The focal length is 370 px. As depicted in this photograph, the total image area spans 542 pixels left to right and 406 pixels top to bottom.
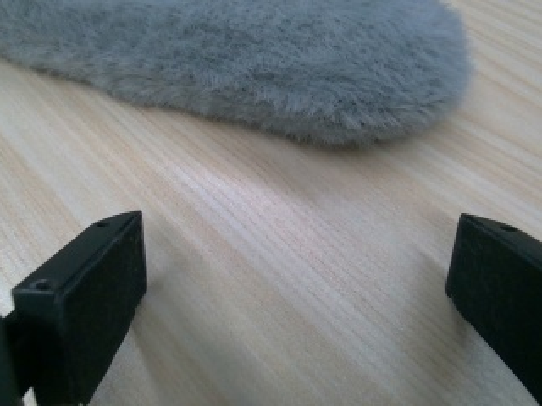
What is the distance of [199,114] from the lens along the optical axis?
132 millimetres

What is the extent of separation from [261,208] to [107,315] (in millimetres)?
57

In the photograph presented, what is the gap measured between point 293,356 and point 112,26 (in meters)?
0.120

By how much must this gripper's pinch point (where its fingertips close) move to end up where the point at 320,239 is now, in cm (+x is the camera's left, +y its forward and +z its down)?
(-0.9, -0.2, 0.4)

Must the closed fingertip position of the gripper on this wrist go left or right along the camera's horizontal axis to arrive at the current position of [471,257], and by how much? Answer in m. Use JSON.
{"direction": "right", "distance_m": 0.038}

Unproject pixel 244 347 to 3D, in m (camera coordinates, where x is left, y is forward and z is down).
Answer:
(0.007, 0.095, 0.038)

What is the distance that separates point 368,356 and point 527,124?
0.102 meters

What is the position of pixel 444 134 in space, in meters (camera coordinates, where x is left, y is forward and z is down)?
(-0.061, 0.130, -0.024)

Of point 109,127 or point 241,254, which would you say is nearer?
point 241,254

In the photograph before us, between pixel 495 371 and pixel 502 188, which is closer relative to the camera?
pixel 495 371

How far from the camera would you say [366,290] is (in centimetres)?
10.3

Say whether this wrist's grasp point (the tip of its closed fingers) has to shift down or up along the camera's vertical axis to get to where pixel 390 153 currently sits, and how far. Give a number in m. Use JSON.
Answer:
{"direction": "up", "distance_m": 0.023}

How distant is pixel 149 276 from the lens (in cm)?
10.4

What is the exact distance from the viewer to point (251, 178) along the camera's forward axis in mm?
119

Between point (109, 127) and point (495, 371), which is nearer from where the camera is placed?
point (495, 371)

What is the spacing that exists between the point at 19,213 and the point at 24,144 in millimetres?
28

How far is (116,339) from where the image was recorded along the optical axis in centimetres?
7.2

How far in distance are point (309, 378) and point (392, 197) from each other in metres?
0.060

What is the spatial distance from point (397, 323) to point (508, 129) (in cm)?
8.4

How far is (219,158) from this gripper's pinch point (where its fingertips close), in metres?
0.033

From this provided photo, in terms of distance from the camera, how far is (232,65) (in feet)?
0.380

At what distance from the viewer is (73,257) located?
6.3 cm

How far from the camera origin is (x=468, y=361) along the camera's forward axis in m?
0.095

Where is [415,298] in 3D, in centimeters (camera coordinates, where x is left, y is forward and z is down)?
(-4.0, 10.3, 2.6)

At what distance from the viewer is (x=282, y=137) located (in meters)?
0.128
